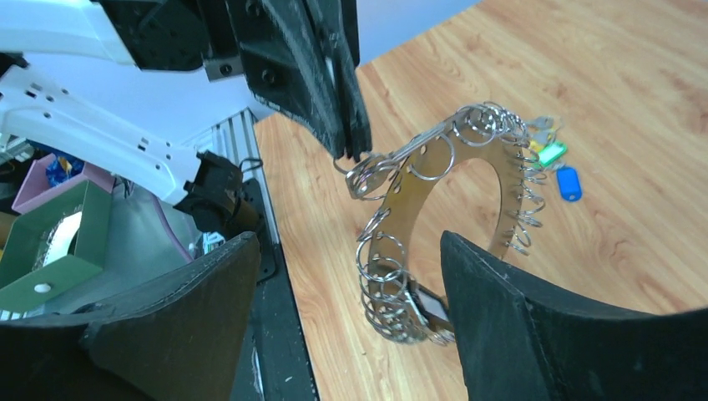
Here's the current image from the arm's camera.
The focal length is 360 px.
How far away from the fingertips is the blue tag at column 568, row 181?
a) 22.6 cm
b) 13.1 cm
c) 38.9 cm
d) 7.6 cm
c) 38.9 cm
